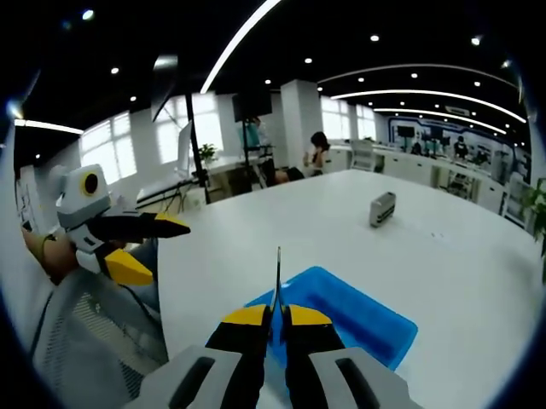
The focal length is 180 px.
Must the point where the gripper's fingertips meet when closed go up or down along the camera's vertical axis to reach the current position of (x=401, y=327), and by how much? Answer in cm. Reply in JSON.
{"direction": "down", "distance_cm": 5.6}

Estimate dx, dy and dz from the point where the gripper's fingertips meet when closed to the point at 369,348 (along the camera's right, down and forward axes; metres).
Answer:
(0.110, 0.095, 0.027)

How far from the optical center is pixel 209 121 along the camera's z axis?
3.55 m

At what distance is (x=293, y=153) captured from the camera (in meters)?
4.04

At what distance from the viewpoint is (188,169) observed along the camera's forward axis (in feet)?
2.11

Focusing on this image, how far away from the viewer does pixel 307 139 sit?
3.75 meters

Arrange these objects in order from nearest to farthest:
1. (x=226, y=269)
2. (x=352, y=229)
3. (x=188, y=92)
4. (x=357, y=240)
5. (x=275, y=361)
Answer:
(x=275, y=361) < (x=226, y=269) < (x=357, y=240) < (x=352, y=229) < (x=188, y=92)

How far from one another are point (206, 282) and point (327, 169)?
3.44m

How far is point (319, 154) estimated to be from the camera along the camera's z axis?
6.946 ft

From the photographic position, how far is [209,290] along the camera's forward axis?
279mm

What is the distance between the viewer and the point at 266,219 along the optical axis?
517mm

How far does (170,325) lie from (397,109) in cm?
732.0

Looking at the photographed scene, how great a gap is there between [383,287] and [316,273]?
0.419 feet

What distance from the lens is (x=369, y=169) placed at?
8.144ft

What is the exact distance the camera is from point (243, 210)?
1.943ft

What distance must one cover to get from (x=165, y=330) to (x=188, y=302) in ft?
0.22

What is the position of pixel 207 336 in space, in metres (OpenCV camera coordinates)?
(-0.092, 0.161, 0.196)

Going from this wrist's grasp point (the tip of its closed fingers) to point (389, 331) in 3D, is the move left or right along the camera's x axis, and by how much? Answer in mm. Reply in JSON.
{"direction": "right", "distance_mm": 126}

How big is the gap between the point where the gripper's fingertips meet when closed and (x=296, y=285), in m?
0.10

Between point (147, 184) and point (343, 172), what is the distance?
13.049ft

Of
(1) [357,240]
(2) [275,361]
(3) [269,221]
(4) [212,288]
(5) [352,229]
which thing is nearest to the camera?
(2) [275,361]

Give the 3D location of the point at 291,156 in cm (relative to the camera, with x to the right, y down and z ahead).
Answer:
(39.1, -148.5, 413.7)

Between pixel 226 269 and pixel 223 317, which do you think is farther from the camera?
pixel 226 269

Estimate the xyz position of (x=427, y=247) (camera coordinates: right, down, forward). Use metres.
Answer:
(0.350, 0.067, 0.299)

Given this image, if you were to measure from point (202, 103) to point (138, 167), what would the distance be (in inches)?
80.43

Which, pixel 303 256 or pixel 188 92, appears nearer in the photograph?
pixel 303 256
